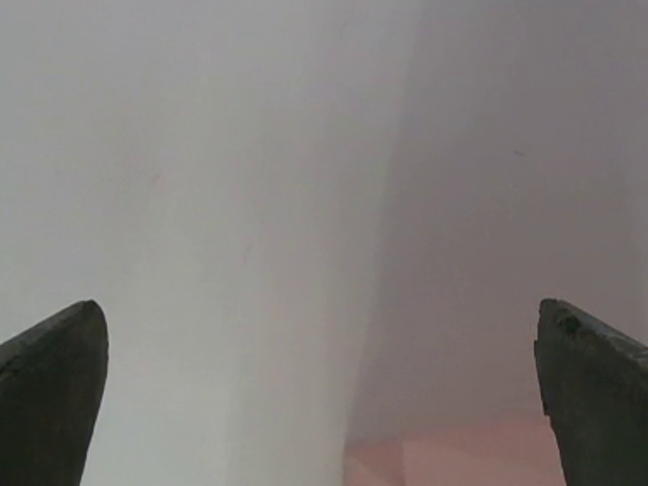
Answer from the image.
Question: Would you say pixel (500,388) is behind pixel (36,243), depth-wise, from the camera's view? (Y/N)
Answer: Y

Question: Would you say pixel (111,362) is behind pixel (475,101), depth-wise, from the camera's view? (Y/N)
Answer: N

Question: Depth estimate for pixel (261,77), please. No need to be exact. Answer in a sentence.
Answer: That's 39 centimetres.

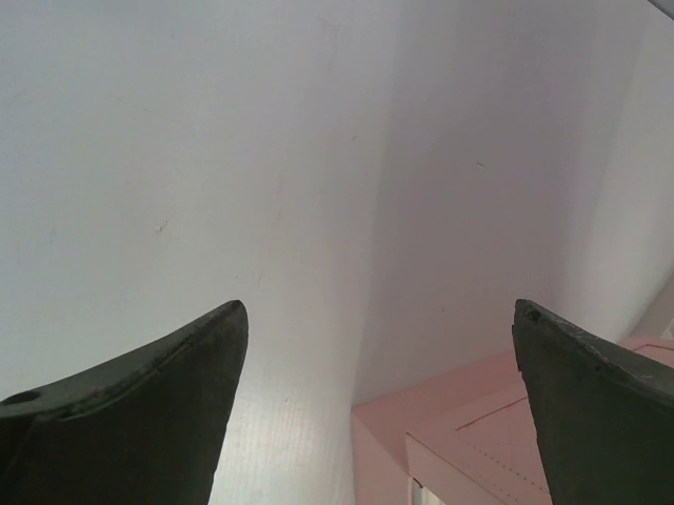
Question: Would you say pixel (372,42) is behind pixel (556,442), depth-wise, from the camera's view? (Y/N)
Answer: Y

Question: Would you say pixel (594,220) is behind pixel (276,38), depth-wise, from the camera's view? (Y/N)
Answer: Y

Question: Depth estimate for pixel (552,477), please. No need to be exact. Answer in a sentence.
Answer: That's 11 centimetres.

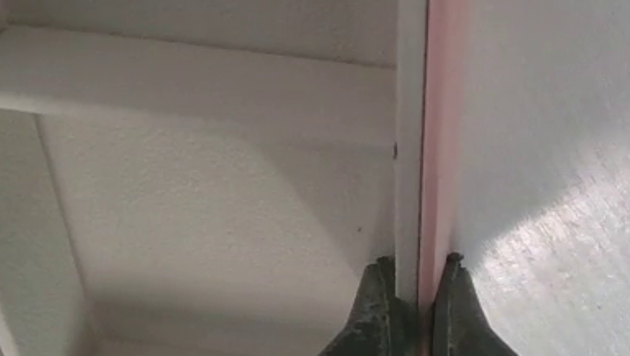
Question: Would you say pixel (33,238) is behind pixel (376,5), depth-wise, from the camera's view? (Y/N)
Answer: Y

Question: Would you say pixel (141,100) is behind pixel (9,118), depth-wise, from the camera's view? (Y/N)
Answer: N

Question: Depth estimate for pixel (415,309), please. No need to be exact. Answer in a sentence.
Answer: That's 11 centimetres.

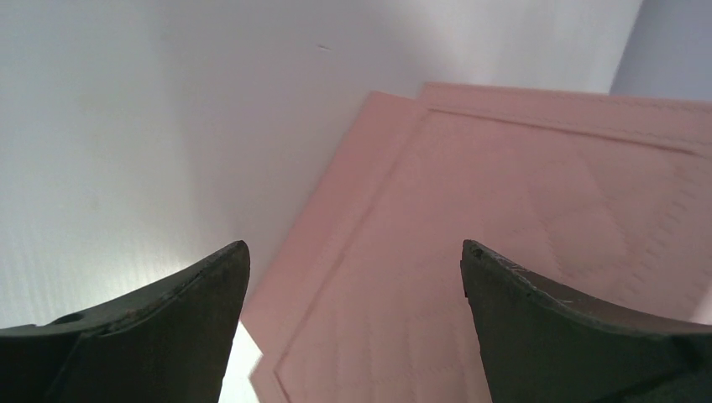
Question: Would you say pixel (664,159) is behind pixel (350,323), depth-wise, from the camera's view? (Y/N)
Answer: N

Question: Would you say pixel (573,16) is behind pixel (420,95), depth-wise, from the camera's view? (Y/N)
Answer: Y

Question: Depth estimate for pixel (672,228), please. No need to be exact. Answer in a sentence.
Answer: That's 12 centimetres.

